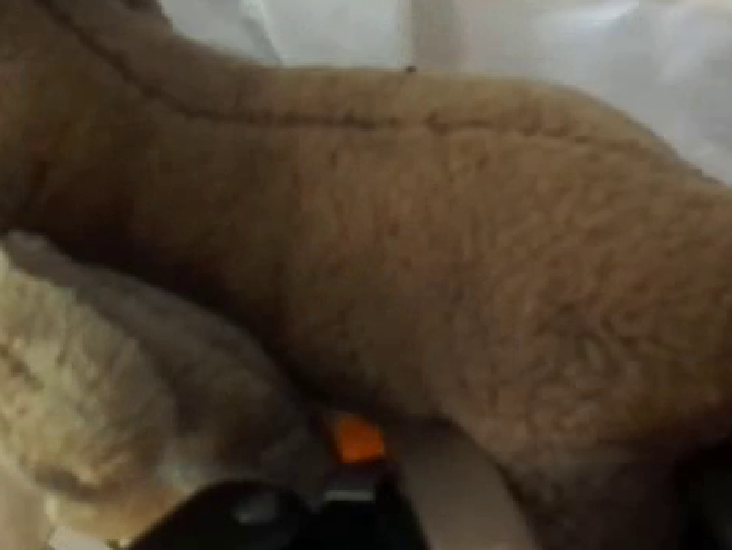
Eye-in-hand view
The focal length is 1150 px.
The depth of the brown plush toy located at (x=362, y=210) is 12 centimeters.
The depth of the spot at (x=561, y=301) is 12 centimeters.
Seen from the camera, the spot at (x=402, y=215) lies at a depth of 12 centimeters.
The spot at (x=5, y=120) and the brown plush toy located at (x=362, y=210) are 4 centimeters apart.
From the viewpoint of this photo, the spot at (x=238, y=322) is 13 centimeters away.
From the lens, the spot at (x=726, y=334) is about 12 centimeters away.
Relative to the camera, the spot at (x=5, y=120) sits at a depth of 12 centimeters.
